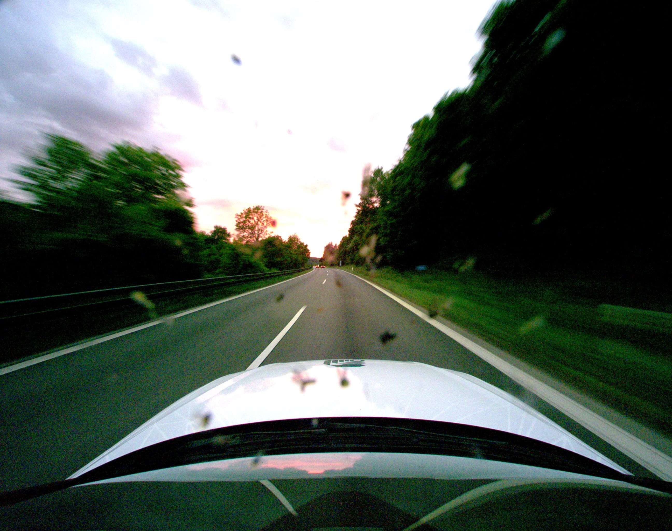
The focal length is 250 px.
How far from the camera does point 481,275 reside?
1163 cm

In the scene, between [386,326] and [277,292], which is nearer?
[386,326]

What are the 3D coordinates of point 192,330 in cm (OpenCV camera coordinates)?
(-356, 157, 604)

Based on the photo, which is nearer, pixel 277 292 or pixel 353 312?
pixel 353 312

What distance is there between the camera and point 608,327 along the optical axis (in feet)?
15.6

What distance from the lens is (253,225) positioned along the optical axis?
60.1m

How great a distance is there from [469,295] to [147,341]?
9564mm

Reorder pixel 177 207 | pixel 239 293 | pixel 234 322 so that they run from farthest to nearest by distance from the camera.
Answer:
pixel 177 207 > pixel 239 293 > pixel 234 322

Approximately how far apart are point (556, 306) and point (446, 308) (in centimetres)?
263

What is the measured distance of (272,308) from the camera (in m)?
8.86

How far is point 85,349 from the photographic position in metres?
4.73

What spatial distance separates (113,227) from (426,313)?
1511cm

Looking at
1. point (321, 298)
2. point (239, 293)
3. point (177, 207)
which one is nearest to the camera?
point (321, 298)

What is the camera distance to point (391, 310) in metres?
8.27

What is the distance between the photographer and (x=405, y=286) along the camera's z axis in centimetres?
1443

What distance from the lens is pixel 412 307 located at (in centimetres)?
875

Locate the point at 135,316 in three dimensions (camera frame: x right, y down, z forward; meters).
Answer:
(-5.93, 1.49, 7.28)

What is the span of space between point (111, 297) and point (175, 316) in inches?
70.6

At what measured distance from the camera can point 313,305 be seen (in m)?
9.31

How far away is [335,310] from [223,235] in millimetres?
74985

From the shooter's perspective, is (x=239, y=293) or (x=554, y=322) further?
(x=239, y=293)

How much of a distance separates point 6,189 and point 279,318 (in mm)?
19948

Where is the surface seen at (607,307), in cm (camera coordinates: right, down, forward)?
(544, 88, 514)
